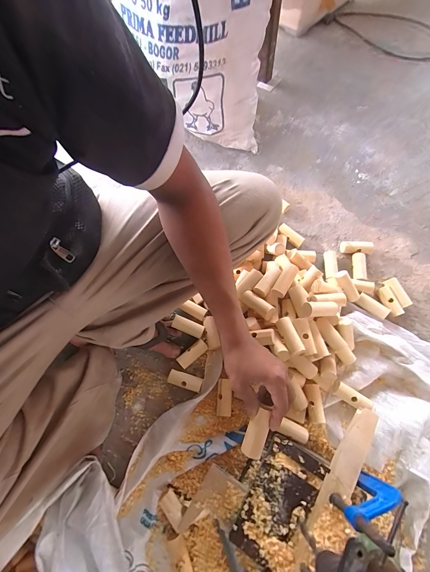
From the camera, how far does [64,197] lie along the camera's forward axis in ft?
1.05

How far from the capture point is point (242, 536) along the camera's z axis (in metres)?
0.38

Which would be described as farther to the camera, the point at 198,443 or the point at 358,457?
the point at 198,443

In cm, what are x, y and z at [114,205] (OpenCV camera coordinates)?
(-16.2, -13.1, 42.5)

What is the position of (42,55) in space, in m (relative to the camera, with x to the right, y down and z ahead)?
(-0.097, -0.130, 0.148)

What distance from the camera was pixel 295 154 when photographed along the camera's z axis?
0.84 m

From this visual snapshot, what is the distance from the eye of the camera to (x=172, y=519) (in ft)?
1.57

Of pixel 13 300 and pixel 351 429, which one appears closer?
pixel 13 300

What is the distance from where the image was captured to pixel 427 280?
67.0cm

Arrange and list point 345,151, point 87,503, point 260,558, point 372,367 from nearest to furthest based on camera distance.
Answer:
point 260,558, point 87,503, point 372,367, point 345,151

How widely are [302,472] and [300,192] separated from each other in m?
0.68

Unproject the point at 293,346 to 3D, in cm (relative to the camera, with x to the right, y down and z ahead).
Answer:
(15.1, 11.8, 50.7)

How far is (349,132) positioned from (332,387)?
0.83 metres

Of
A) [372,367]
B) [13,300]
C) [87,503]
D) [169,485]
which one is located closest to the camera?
[13,300]

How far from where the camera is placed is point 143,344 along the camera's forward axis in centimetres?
57.7

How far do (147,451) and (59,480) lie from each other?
6.39 inches

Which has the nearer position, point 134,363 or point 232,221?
point 232,221

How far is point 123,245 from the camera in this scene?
40.8 cm

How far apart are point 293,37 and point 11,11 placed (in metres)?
1.24

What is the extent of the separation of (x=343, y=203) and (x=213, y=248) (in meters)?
0.59

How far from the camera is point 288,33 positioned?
98.9 centimetres

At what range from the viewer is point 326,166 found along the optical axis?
2.744 ft

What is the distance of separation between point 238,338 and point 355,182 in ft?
2.31
